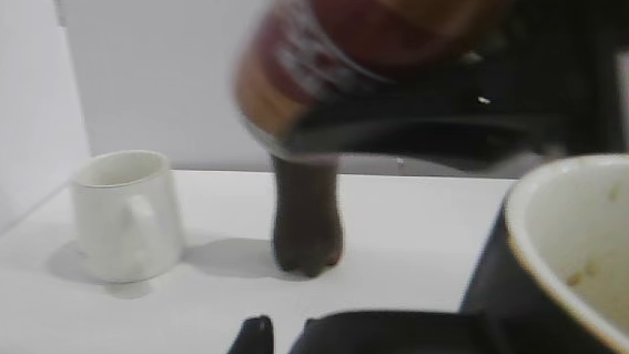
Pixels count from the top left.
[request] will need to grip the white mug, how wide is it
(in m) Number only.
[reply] 0.085
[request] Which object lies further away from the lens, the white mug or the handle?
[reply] white mug
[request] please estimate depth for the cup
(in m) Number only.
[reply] 0.069
